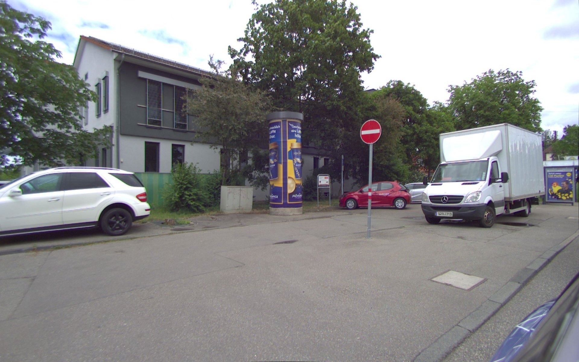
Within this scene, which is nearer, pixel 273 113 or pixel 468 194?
pixel 468 194

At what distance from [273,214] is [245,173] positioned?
5622 millimetres

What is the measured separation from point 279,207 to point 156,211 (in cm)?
526

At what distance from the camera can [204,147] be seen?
734 inches

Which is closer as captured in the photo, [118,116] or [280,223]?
[280,223]

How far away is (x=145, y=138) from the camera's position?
1617 cm

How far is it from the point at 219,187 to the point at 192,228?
5754 mm

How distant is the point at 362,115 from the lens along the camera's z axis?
62.5ft

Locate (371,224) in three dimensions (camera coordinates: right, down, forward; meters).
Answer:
(2.85, 1.51, 9.93)

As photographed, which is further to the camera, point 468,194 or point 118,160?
point 118,160

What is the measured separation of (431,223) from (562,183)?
1430 cm

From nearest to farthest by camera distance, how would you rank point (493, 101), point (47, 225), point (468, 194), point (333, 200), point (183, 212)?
point (47, 225)
point (468, 194)
point (183, 212)
point (333, 200)
point (493, 101)

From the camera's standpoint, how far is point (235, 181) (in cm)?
1525

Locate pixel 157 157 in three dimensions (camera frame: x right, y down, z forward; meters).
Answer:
(-7.14, -1.09, 16.75)

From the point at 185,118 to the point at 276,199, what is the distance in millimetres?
8620

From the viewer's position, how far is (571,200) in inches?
712

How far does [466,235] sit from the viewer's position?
25.6 feet

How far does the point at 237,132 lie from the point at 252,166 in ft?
17.5

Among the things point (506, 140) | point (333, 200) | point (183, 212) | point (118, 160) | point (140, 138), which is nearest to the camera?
point (506, 140)

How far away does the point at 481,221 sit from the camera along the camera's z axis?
9.42m

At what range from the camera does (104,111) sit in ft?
53.0

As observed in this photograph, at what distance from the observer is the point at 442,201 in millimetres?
9862

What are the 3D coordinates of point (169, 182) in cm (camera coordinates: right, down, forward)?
(-553, 21, 1428)
